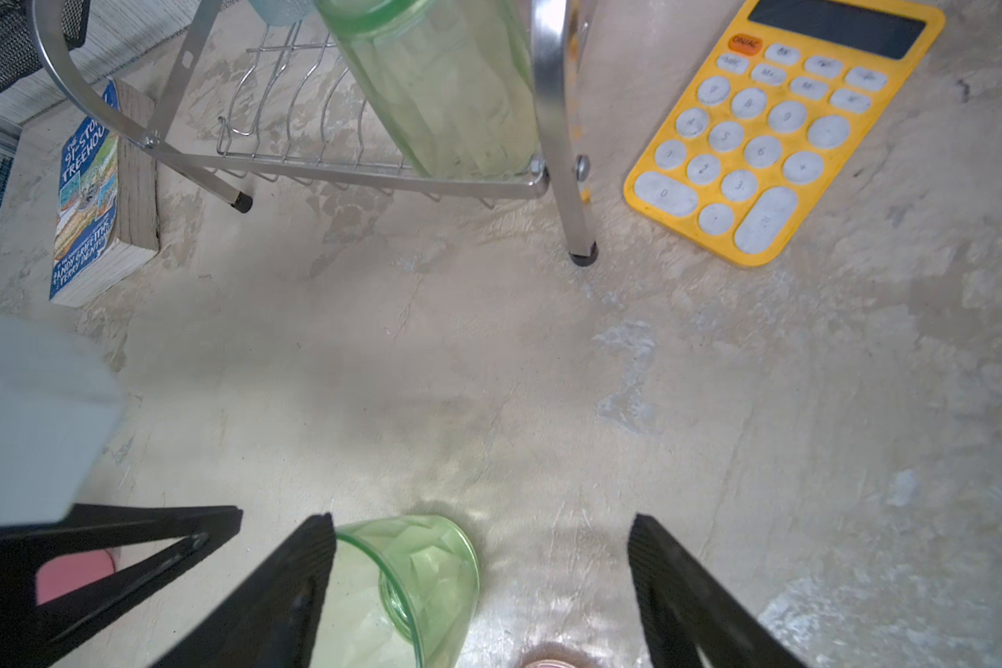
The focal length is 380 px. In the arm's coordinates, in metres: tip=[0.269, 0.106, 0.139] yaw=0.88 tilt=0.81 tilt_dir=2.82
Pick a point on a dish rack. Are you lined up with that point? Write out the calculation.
Dish rack: pixel (298, 48)
Going straight down, the gripper lands at: (558, 488)
Offset right in the image ≈ -0.228 m
Offset up in the image ≈ 0.372 m
Image right, in the arm's axes = (cos(yaw), sin(yaw)) = (cos(0.88), sin(0.88)) = (0.637, 0.771)
Image up, in the arm's axes = (-sin(yaw), cos(yaw)) = (-0.771, 0.637)
Move = offset right × image right + offset up × image up = -0.228 × (0.637, 0.771) + 0.372 × (-0.771, 0.637) = (-0.432, 0.061) m
Goal = tip + move = (0.269, 0.106) + (-0.432, 0.061) = (-0.163, 0.167) m
Distance to move = √((-0.432)² + 0.061²) = 0.436 m
Lined up (within 0.02 m)? 0.436 ≥ 0.02, so no
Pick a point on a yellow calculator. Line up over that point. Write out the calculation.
Yellow calculator: pixel (809, 64)
Going straight down, the gripper lands at: (558, 488)
Offset right in the image ≈ 0.144 m
Offset up in the image ≈ 0.198 m
Image right, in the arm's axes = (cos(yaw), sin(yaw)) = (cos(0.88), sin(0.88)) = (0.637, 0.771)
Image up, in the arm's axes = (-sin(yaw), cos(yaw)) = (-0.771, 0.637)
Move = offset right × image right + offset up × image up = 0.144 × (0.637, 0.771) + 0.198 × (-0.771, 0.637) = (-0.061, 0.237) m
Goal = tip + move = (0.269, 0.106) + (-0.061, 0.237) = (0.208, 0.343) m
Distance to move = √((-0.061)² + 0.237²) = 0.245 m
Lined up already (within 0.02 m)? 0.245 ≥ 0.02, so no
